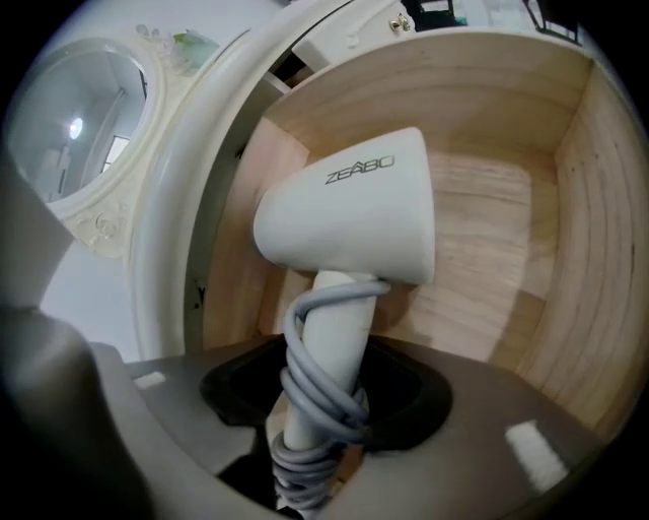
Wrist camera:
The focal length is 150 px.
Now determine: the white hair dryer near (x=349, y=217) or the spot at pixel (x=243, y=173), which is farther from the camera?
=> the spot at pixel (x=243, y=173)
How far back from the lens is the spot at pixel (x=222, y=322) (cm)?
=> 14.7 centimetres
what depth is the spot at pixel (x=224, y=321) at
Use cm.
=> 14.9 centimetres
In this picture, how far from the camera is the spot at pixel (x=336, y=233) (cm)?
=> 6.8 centimetres
If I'm looking through this camera, how far away is the spot at pixel (x=334, y=323) (cm)?
=> 7.2 centimetres
